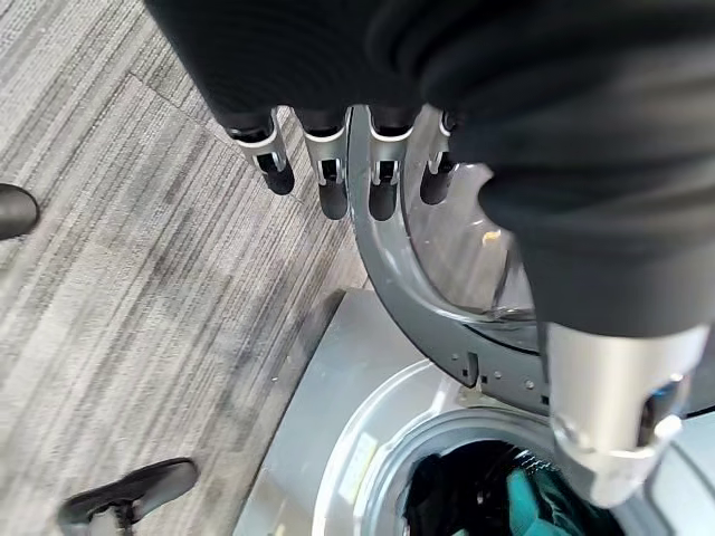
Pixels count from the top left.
the surface at (54, 340) camera depth: 44 centimetres
additional distance the surface at (35, 348) beyond the surface at (449, 113): 36 centimetres
the surface at (340, 331) z-depth: 60 centimetres
